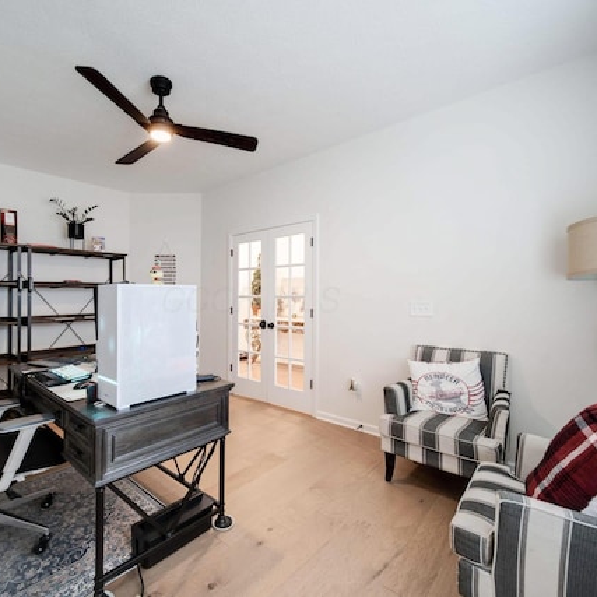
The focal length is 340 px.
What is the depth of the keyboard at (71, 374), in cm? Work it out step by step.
Opposite edges: (51, 372), (92, 372)
Actual size ~ 22.1 cm
Size in pixels = 92 - 51 = 41 px
Depth = focal length * actual size / size in pixels = 340 * 22.1 / 41 = 183.3 cm
